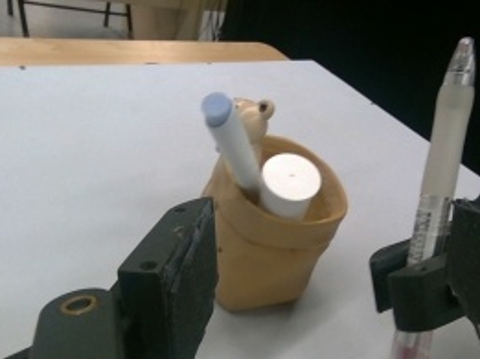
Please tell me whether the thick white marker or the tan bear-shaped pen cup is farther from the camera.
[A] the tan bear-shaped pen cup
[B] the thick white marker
A

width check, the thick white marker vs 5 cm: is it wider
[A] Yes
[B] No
B

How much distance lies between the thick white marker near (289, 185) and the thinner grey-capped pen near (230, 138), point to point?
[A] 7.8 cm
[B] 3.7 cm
B

